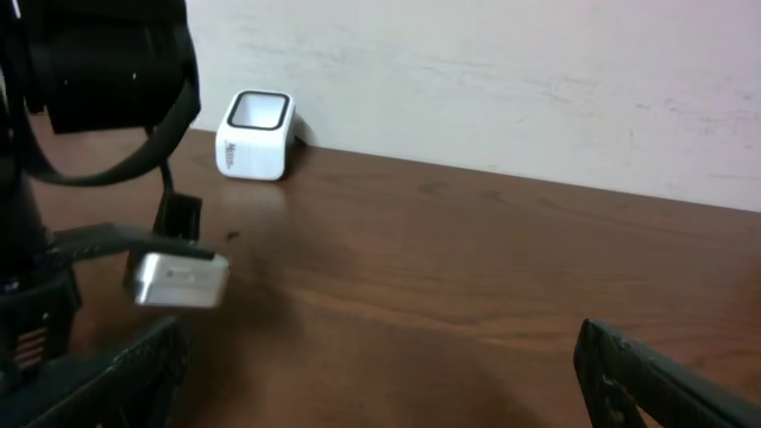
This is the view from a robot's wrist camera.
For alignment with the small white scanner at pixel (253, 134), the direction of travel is left.
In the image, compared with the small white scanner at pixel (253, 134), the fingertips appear lower.
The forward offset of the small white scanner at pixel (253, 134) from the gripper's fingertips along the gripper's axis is 40.6 cm.
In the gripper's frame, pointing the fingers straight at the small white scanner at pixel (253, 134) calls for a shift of 15.7 cm left and 4.1 cm down.
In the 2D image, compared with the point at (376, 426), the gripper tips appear higher.
